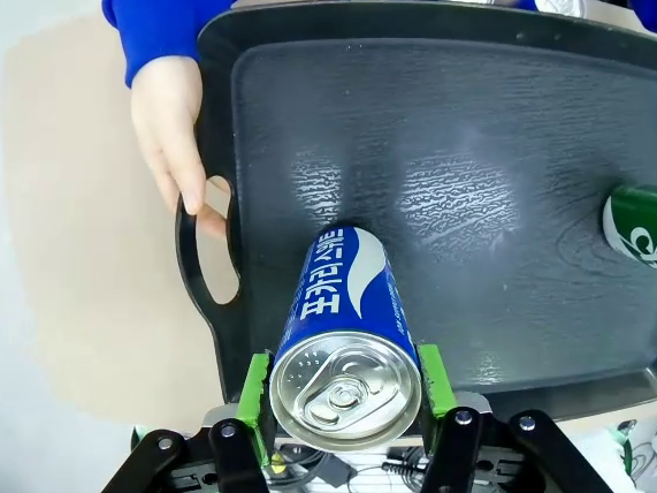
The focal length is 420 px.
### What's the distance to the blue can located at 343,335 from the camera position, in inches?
5in

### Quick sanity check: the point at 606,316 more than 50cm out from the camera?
nope

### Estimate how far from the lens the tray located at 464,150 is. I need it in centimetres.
26cm

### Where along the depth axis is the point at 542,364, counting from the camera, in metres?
0.29m

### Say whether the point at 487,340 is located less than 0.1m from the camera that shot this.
nope

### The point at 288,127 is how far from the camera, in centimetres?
26cm

